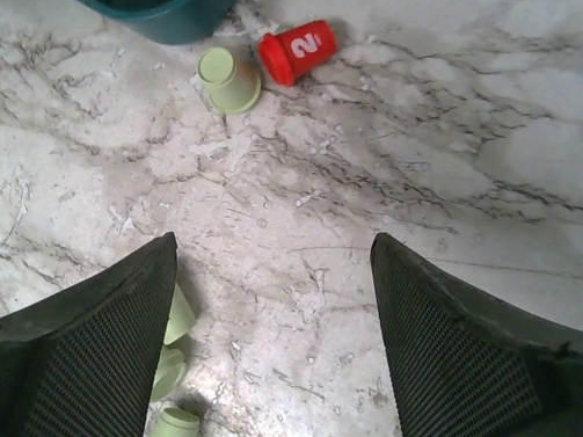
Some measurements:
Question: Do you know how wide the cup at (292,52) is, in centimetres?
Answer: About 2.7 centimetres.

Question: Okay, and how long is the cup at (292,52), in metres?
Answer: About 0.047 metres.

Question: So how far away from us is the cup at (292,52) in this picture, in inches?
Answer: About 10.9 inches.

